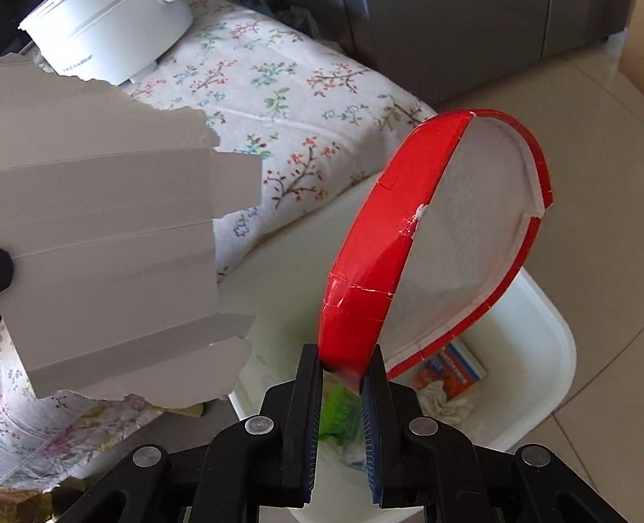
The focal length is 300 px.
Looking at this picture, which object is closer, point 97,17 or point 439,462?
point 439,462

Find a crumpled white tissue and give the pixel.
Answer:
[443,400]

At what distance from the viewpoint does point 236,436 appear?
0.242ft

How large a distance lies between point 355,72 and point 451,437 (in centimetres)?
28.6

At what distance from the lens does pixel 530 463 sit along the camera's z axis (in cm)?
5.9

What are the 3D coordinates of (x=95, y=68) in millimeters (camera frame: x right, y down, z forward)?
(-300, -248, 339)

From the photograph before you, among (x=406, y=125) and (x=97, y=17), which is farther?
(x=97, y=17)

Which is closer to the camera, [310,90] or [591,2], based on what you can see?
[310,90]

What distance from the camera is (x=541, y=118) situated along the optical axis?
0.55 meters

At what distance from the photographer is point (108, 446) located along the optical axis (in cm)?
33.2

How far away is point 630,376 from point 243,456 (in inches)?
22.17

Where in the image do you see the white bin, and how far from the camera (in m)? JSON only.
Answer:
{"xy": [546, 368], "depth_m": 0.207}

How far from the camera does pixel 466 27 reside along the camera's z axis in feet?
1.49

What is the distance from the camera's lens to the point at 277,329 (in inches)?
13.66

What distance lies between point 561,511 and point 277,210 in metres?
0.23

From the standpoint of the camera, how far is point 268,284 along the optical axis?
0.29 meters

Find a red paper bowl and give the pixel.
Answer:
[440, 241]

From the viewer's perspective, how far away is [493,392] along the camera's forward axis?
0.27 meters

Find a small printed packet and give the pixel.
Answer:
[450,368]

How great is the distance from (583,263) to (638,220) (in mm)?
178

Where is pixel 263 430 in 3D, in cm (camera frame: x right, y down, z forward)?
(-1.4, 4.0, 7.6)
